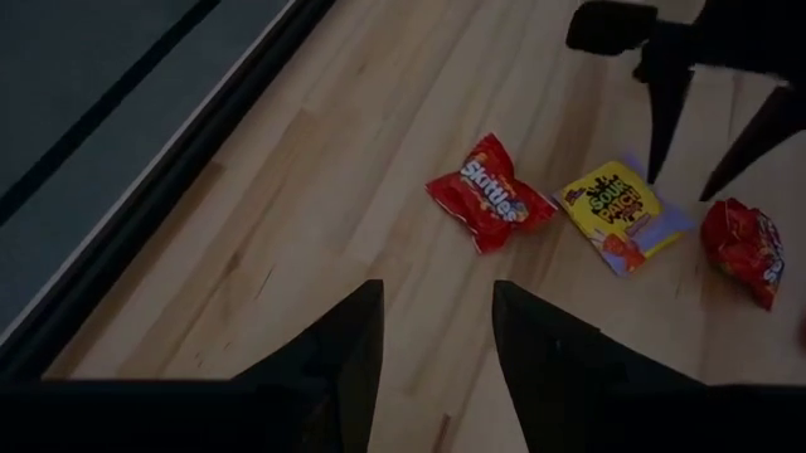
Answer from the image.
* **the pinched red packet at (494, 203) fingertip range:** 20.5 centimetres.
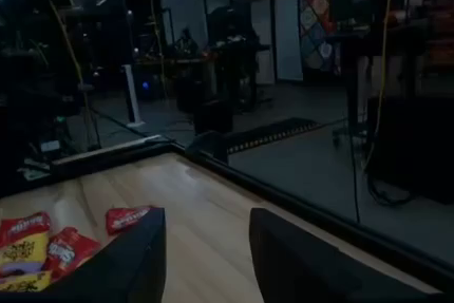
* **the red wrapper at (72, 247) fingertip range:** 37.1 centimetres.
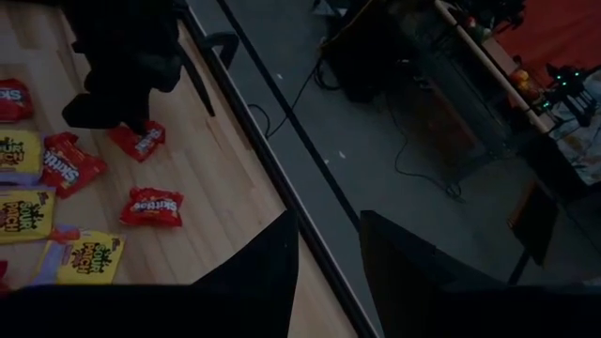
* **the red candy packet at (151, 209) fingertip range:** 39.0 centimetres.
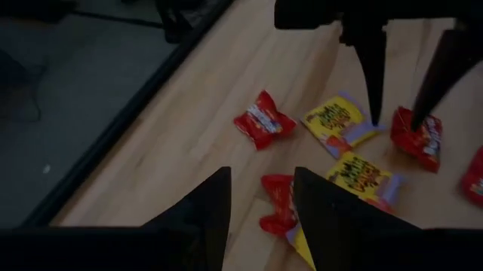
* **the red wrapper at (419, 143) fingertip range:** 25.4 centimetres.
